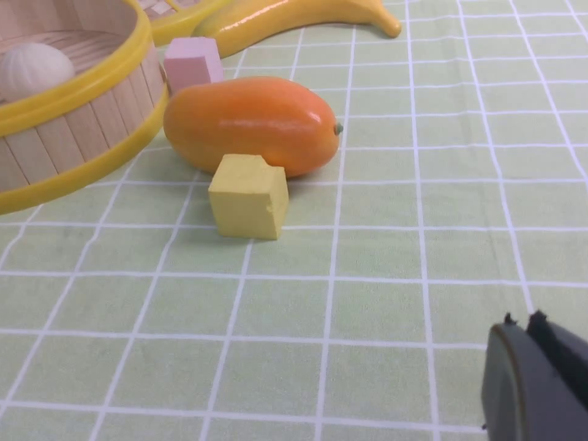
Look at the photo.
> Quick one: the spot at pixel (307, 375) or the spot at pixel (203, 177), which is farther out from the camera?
Between the spot at pixel (307, 375) and the spot at pixel (203, 177), the one that lies farther from the camera is the spot at pixel (203, 177).
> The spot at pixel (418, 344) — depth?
The picture puts the spot at pixel (418, 344) at a depth of 0.256 metres.
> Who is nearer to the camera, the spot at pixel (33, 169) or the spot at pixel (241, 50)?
Of the spot at pixel (33, 169) and the spot at pixel (241, 50), nearest the camera position is the spot at pixel (33, 169).
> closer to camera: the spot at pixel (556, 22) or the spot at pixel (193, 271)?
Of the spot at pixel (556, 22) and the spot at pixel (193, 271), the one in front from the camera's view is the spot at pixel (193, 271).
